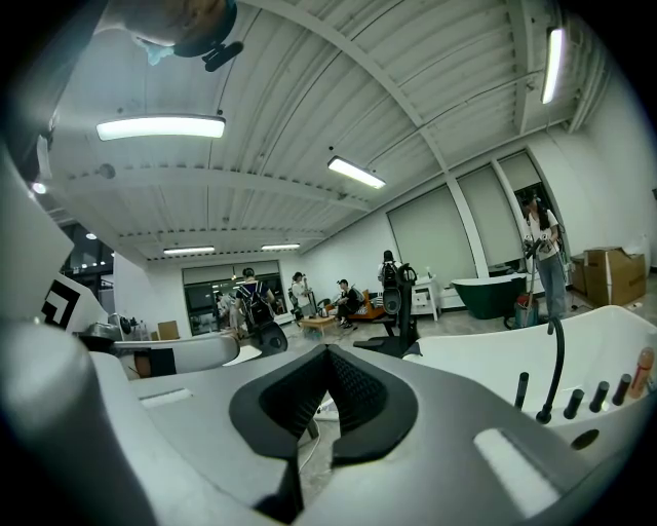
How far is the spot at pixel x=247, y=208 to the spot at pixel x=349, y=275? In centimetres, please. Close to 321.4 centimetres.
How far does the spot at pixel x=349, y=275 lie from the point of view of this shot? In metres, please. About 4.558 metres from the camera.
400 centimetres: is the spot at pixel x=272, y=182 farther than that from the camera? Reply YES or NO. NO.
